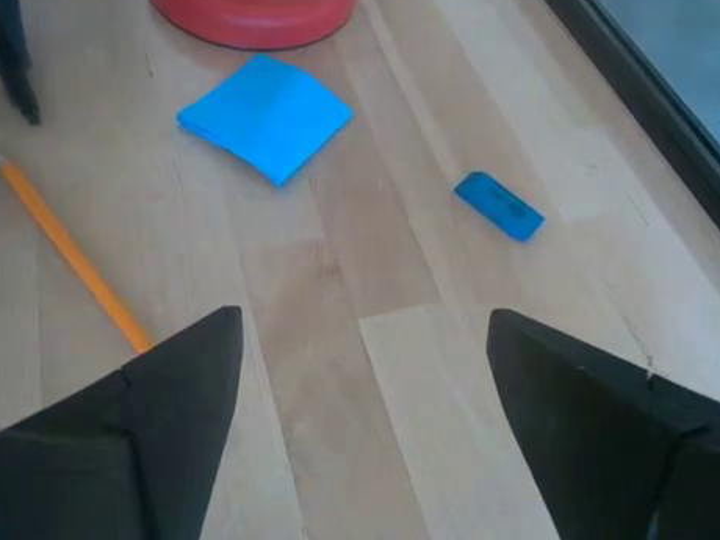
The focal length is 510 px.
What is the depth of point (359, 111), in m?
0.320
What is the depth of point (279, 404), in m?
0.224
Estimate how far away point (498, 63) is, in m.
0.362
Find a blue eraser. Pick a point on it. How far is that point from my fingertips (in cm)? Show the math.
Where the fingertips would meet: pixel (368, 346), depth ≈ 10.9 cm
Blue eraser: pixel (500, 205), depth ≈ 28.9 cm
Forward = object depth - fingertip depth = 28.9 - 10.9 = 18.0 cm
Right of the fingertips ≈ 9.2 cm
Down from the fingertips ≈ -4.9 cm
Distance = √(forward² + right² + down²) = √(18.0² + 9.2² + (-4.9)²) = 20.8 cm
